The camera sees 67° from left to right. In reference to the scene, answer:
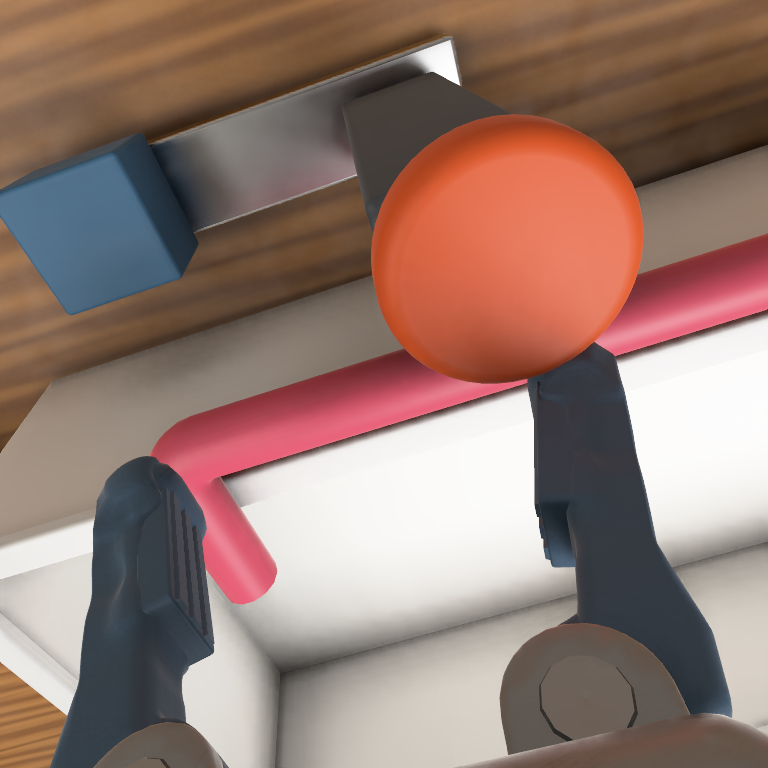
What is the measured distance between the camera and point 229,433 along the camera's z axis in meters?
0.16

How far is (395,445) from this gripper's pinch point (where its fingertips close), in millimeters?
63

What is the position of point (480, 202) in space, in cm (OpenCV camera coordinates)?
(1.4, -2.6, 8.4)

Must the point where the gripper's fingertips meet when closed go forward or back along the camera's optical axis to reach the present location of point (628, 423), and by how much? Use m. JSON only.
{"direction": "back", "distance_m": 0.030}

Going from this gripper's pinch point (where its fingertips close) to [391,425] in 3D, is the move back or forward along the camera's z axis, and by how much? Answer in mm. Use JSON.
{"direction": "forward", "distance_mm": 60}

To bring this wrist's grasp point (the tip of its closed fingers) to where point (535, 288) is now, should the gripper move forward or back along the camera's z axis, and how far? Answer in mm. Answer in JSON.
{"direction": "back", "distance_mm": 30}

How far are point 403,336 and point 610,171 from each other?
0.04 metres

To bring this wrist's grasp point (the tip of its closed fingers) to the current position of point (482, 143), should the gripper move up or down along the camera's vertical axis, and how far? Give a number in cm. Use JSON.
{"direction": "up", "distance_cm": 4.5}

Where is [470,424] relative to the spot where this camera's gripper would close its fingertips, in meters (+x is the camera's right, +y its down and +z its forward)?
(0.033, 0.001, 0.060)

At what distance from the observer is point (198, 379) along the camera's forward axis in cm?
25.4

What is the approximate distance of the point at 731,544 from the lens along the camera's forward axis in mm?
422

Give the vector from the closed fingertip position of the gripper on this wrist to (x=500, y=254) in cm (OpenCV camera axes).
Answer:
(2.4, -3.1, -3.4)

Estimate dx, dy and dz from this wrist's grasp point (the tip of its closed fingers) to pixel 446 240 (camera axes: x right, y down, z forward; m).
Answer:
(0.015, -0.033, -0.036)

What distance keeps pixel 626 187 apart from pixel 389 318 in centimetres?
4.1

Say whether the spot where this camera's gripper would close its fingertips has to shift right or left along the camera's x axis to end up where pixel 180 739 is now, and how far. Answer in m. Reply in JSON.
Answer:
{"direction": "left", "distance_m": 0.018}

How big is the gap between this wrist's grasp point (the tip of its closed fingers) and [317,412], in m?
0.04

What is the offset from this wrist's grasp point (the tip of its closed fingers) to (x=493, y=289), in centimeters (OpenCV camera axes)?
(2.3, -2.7, -3.1)

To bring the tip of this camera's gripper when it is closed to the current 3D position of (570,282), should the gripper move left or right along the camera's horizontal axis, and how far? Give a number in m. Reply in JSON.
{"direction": "right", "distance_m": 0.036}

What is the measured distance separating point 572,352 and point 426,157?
0.04m

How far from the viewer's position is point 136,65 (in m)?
0.23
